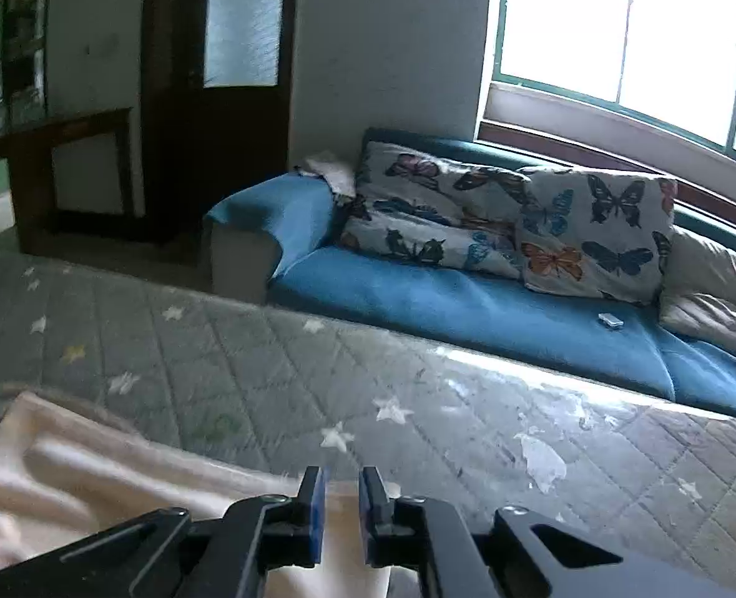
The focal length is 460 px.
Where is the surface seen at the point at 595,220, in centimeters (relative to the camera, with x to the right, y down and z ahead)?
(79.1, -29.7, 147.2)

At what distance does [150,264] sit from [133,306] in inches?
73.81

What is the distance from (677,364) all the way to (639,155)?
137.8 cm

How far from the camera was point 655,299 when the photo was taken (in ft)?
4.797

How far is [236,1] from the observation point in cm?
207.7

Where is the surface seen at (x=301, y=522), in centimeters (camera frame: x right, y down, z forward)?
(-1.5, 5.1, 9.7)

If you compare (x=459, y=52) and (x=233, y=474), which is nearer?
(x=233, y=474)

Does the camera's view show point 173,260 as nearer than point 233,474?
No

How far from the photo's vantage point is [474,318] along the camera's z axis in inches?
47.34

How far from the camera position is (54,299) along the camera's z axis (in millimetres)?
440

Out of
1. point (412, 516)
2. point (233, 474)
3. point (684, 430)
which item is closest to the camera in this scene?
point (412, 516)

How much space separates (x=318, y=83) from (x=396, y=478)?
1875 mm

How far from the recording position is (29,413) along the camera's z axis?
0.269 meters

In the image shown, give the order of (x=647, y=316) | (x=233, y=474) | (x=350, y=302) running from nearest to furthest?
1. (x=233, y=474)
2. (x=350, y=302)
3. (x=647, y=316)

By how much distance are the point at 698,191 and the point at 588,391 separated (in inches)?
76.06

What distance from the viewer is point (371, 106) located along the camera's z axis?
1810 millimetres

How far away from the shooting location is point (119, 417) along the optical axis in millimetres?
294

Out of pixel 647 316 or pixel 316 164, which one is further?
pixel 316 164

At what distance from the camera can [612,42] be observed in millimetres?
1962

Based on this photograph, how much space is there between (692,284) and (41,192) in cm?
345.4

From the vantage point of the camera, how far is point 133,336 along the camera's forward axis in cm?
39.1

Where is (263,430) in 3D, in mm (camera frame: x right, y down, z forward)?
(-72, 90, 304)

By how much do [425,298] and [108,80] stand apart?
2.120 metres
